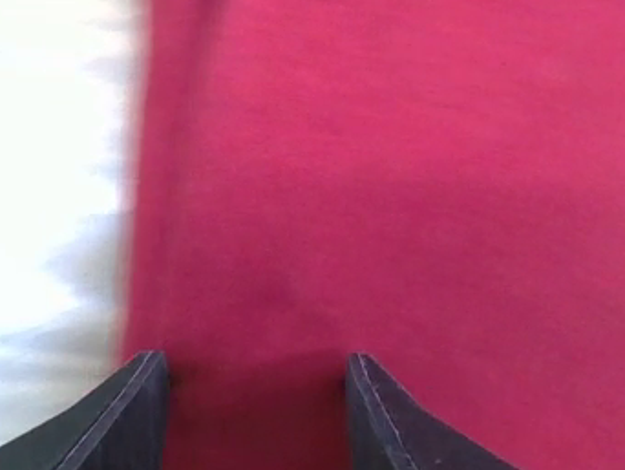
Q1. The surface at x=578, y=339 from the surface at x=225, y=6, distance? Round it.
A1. 12 cm

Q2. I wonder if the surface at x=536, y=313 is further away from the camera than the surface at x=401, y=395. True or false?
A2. true

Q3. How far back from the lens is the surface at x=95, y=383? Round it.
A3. 18 cm

